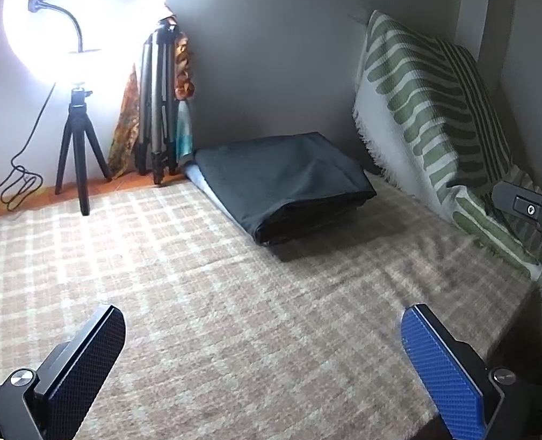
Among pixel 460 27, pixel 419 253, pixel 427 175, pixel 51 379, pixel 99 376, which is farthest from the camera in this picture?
pixel 460 27

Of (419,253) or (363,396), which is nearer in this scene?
(363,396)

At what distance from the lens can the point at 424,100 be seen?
2.146 ft

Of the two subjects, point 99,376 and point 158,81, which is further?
point 158,81

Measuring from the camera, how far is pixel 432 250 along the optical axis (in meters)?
0.51

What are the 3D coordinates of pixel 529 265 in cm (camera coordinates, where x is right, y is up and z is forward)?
(48.1, -8.8, 47.5)

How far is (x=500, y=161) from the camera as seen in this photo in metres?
0.84

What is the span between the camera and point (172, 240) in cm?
44.0

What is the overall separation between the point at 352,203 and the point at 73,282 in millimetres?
413

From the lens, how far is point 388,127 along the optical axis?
73.2 cm

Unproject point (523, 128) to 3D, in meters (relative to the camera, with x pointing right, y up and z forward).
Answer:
(1.051, 0.372, 1.043)

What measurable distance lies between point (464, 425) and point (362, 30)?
85.0 centimetres

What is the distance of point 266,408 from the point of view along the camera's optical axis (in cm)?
25.8

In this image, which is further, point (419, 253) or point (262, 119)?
point (262, 119)

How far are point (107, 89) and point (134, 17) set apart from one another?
135 mm

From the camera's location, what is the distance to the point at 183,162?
58.3cm

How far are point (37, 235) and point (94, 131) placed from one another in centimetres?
19.5

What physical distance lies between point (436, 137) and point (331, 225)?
1.133 feet

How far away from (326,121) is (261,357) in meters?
0.64

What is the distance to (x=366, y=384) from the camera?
0.29 meters

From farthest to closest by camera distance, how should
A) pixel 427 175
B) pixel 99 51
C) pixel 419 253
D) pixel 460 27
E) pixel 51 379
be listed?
pixel 460 27
pixel 427 175
pixel 419 253
pixel 99 51
pixel 51 379

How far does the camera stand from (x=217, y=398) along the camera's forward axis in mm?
258

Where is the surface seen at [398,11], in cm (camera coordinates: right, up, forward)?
(35.6, 57.1, 73.2)
